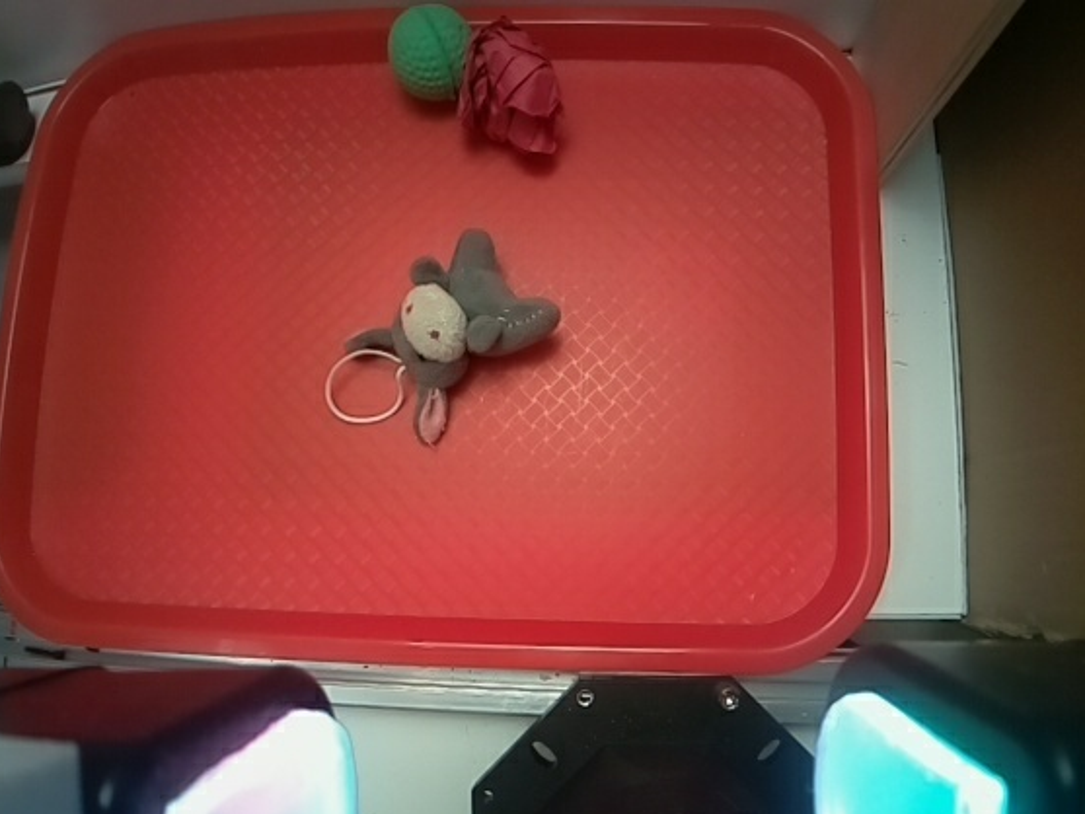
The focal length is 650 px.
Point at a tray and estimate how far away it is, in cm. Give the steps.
Pixel: (754, 390)
Opposite edges: (434, 664), (440, 113)
Span in pixels = sqrt((440 - 434)^2 + (664 - 113)^2) = 551 px
Real span: about 25.7 cm
Depth = focal length * real span / span in pixels = 650 * 25.7 / 551 = 30.3 cm
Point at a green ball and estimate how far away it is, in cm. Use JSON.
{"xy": [429, 49], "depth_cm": 28.2}
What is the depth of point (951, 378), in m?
0.293
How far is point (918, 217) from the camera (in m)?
0.297
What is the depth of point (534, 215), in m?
0.297
